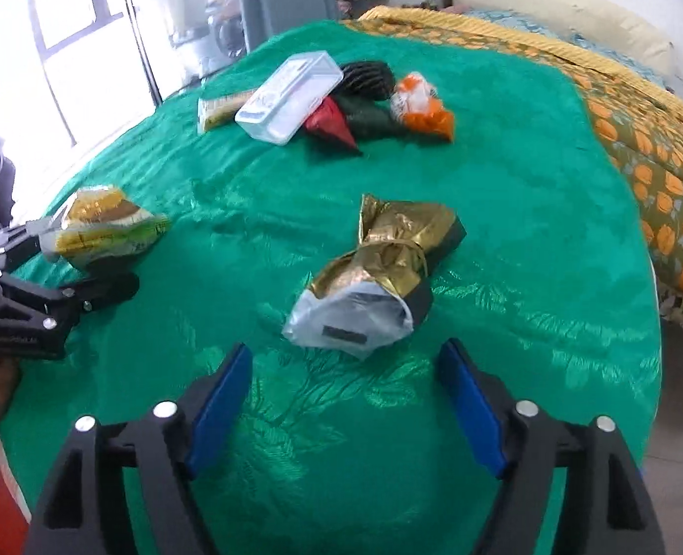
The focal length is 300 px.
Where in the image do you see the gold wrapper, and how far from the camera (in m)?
(383,263), 0.109 m

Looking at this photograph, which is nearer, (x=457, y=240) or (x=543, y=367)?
(x=543, y=367)

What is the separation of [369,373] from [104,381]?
13.5 cm

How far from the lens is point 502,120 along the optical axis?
255 millimetres

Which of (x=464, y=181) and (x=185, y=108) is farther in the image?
(x=185, y=108)

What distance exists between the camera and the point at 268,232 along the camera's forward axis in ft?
0.550

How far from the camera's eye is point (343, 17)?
4.960ft

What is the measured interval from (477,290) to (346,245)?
0.228 ft

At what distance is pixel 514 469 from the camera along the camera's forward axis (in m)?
0.048

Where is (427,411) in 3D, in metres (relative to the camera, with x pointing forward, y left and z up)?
(0.103, -0.032, -0.050)

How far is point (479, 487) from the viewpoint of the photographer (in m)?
0.081

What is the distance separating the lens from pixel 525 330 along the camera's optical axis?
0.382 feet

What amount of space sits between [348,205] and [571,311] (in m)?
0.139

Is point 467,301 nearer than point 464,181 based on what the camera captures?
Yes

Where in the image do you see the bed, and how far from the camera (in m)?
(516, 342), 0.114 m

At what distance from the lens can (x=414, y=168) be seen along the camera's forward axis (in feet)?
0.657

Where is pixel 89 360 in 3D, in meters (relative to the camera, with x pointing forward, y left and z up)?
(0.123, 0.143, -0.047)

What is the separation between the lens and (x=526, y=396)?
0.323 feet

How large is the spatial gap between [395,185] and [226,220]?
4.33 inches
